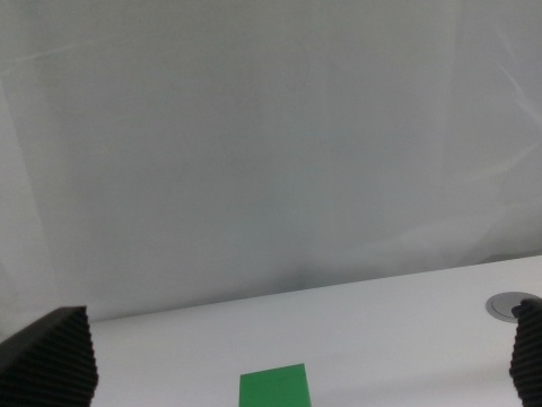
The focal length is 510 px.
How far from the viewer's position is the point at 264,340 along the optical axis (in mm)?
525

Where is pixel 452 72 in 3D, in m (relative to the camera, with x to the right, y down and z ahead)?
(0.201, -0.145, 0.566)

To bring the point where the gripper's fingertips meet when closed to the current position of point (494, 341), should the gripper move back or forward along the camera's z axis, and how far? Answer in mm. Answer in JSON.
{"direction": "forward", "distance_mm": 346}

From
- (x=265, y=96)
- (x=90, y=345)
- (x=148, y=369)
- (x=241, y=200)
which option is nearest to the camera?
(x=90, y=345)

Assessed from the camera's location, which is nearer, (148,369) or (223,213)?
(148,369)

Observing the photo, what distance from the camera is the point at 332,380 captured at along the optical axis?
0.450 m

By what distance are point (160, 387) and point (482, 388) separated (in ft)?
0.934

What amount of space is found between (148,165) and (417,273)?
1.170 ft

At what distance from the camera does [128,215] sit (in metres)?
0.586

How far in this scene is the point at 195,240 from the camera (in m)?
0.603

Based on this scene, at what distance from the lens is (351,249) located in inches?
24.66

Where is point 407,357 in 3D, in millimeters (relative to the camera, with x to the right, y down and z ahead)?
(124, 140, 463)

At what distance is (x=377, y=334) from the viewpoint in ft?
1.658

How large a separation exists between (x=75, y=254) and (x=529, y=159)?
0.551 m

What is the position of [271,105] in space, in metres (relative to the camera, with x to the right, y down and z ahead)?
(0.001, -0.107, 0.557)

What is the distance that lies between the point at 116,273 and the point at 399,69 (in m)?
0.399

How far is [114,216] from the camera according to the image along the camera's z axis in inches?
23.07

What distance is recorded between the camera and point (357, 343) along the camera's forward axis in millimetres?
497

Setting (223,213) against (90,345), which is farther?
(223,213)

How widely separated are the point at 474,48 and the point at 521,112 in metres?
0.099

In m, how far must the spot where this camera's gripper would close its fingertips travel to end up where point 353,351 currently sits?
0.389

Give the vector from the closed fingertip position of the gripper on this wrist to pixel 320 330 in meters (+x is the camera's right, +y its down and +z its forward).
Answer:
(0.041, 0.099, 0.408)

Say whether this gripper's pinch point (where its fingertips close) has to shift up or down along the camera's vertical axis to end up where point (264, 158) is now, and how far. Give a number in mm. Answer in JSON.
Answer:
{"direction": "up", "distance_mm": 83}

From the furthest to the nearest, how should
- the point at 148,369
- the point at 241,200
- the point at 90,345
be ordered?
the point at 241,200 > the point at 148,369 > the point at 90,345

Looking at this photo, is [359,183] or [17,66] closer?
[17,66]

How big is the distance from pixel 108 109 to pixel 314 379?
0.344m

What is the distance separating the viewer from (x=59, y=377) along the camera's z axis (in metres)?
0.104
